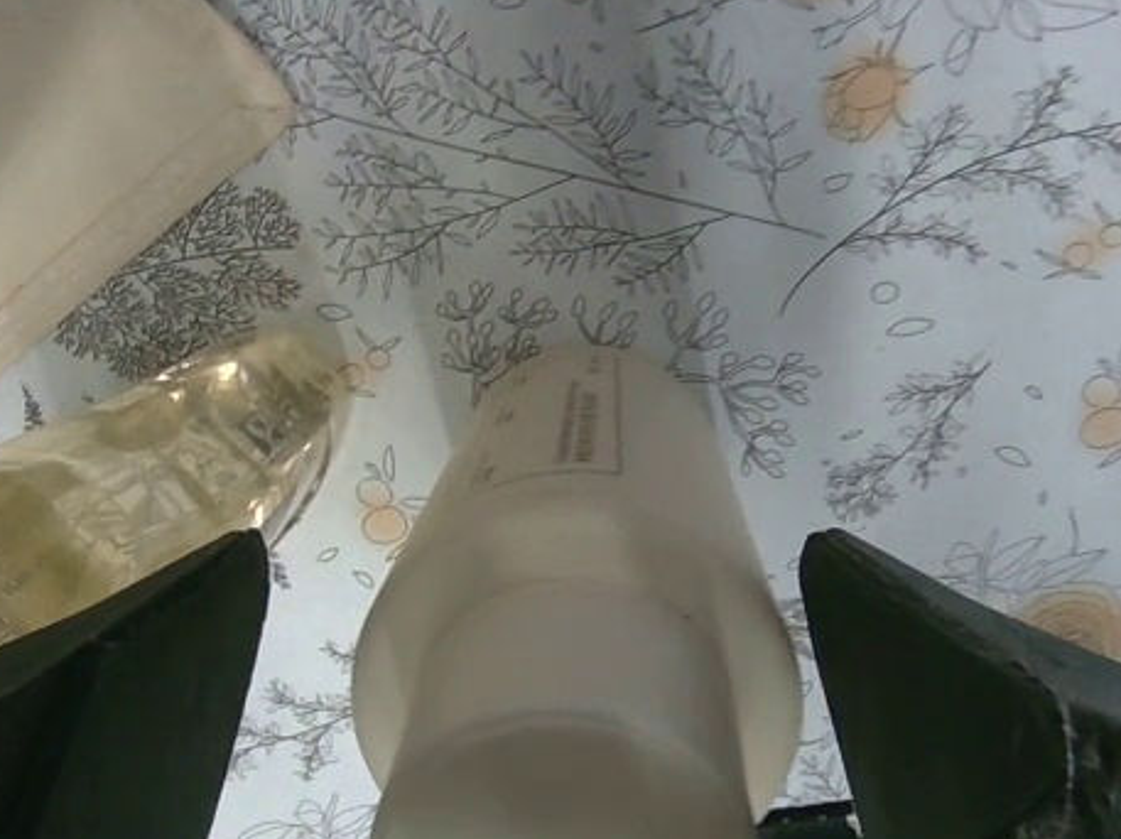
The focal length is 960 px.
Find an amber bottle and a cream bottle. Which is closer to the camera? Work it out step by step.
Amber bottle: pixel (42, 521), depth ≈ 13.3 cm
Cream bottle: pixel (582, 693), depth ≈ 10.7 cm
Depths: 10.7 < 13.3
Closer to the camera: cream bottle
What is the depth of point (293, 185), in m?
0.246
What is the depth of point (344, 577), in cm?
27.6
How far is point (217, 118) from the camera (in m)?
0.241
